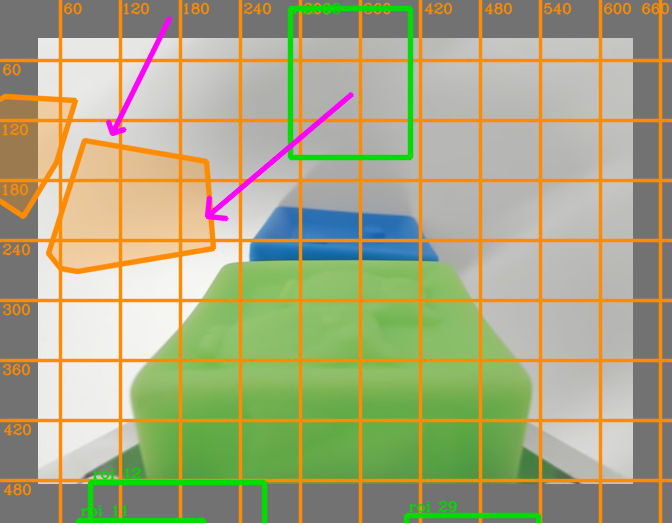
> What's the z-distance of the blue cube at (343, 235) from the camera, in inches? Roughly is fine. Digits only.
6
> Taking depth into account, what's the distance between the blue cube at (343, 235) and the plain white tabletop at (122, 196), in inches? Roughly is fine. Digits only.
4
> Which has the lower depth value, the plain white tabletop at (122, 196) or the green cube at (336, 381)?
green cube
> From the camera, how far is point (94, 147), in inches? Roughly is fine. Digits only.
7
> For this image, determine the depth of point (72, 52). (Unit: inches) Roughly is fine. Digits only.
7
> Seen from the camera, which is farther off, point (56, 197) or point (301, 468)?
point (56, 197)
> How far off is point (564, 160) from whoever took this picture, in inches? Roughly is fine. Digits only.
7
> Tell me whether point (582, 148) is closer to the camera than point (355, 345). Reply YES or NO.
NO
